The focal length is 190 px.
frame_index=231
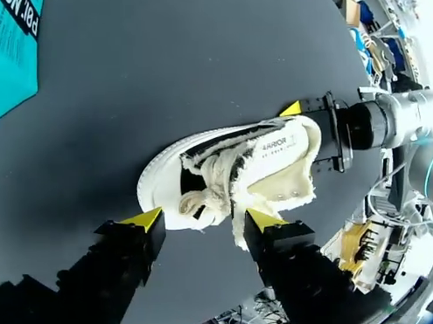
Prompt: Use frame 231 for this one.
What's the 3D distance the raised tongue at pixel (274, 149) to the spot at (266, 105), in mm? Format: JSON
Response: {"result_mm": 71}

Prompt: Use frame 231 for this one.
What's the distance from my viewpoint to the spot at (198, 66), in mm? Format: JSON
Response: {"result_mm": 224}

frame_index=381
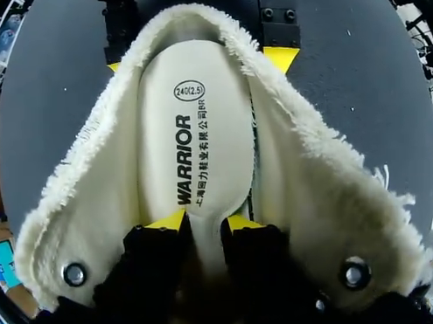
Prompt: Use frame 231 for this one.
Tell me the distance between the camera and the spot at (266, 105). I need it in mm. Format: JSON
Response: {"result_mm": 266}

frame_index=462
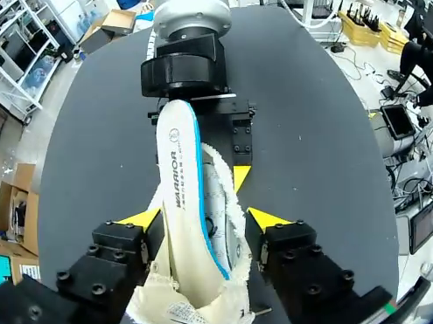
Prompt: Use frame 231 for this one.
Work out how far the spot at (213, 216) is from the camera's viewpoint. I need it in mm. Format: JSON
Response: {"result_mm": 183}

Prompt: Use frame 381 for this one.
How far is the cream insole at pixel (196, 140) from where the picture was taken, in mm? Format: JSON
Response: {"result_mm": 94}

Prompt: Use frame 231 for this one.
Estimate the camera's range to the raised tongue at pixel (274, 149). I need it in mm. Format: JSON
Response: {"result_mm": 246}

